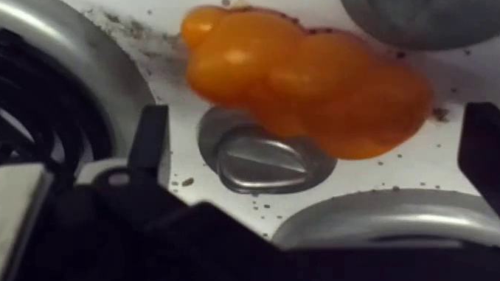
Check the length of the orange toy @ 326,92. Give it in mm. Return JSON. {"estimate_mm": 77}
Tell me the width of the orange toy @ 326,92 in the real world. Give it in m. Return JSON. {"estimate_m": 0.034}
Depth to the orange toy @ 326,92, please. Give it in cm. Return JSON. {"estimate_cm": 15.2}
